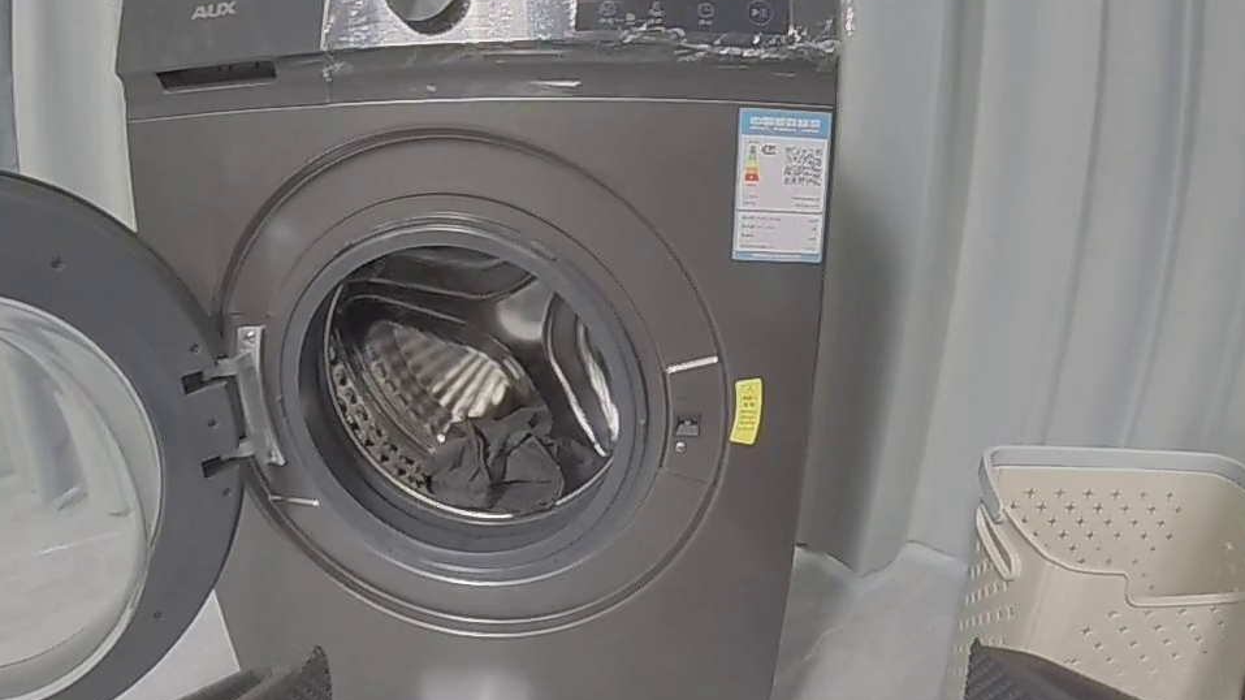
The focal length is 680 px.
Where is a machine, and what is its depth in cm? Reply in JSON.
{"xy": [318, 332], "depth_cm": 57.7}
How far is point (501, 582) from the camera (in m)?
0.603
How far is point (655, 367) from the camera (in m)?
0.541
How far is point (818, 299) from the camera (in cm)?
50.8
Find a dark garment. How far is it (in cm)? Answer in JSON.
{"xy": [500, 463], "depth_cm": 70.2}
